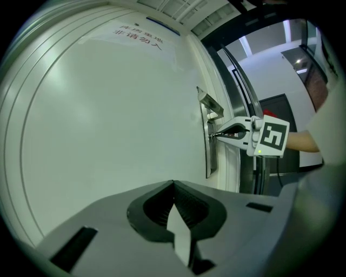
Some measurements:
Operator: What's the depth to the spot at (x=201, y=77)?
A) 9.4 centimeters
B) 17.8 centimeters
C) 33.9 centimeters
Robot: C) 33.9 centimeters
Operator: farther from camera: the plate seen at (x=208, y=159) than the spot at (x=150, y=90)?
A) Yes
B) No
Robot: A) Yes
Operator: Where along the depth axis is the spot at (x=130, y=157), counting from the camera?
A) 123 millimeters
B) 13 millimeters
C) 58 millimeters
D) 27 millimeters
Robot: A) 123 millimeters
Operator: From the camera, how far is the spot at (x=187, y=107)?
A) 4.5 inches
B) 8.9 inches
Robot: B) 8.9 inches
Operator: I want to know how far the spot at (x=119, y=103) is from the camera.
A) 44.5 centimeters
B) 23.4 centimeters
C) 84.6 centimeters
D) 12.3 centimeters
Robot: D) 12.3 centimeters
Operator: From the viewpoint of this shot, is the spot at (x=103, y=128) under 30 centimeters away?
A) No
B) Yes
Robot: B) Yes
